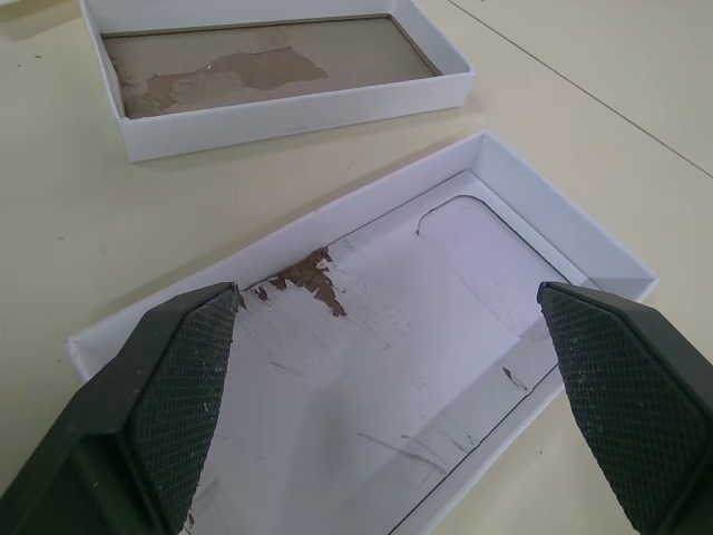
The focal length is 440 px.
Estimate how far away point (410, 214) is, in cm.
20.7
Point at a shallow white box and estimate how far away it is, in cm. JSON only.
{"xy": [362, 418], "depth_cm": 15.0}
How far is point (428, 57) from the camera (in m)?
0.278
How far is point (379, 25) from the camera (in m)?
0.293
